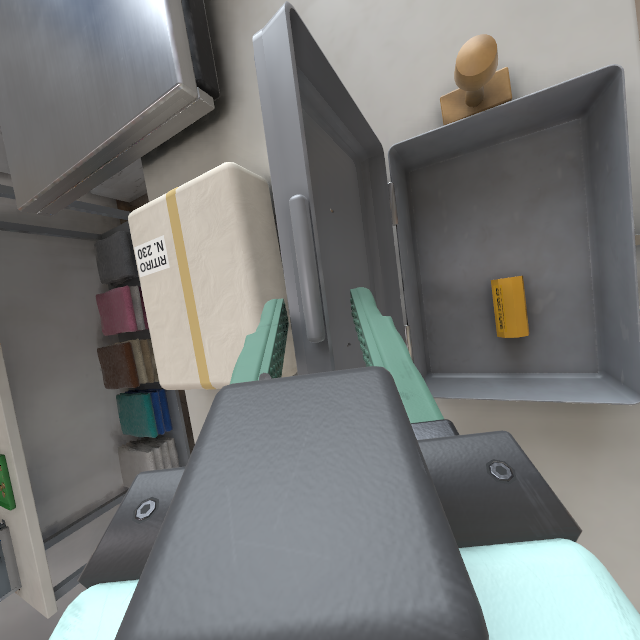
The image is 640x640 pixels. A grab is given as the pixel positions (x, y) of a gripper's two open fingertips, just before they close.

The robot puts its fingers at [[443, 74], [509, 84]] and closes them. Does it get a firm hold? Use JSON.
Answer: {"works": true}

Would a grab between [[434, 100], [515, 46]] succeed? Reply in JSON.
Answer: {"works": true}

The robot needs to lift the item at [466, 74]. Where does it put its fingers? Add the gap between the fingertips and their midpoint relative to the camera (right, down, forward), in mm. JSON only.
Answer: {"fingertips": [[441, 89], [511, 67]], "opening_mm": 53, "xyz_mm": [132, -206, 246]}

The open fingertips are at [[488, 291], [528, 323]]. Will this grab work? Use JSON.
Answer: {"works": false, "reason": "too_narrow"}

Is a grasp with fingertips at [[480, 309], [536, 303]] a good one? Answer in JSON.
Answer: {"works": true}

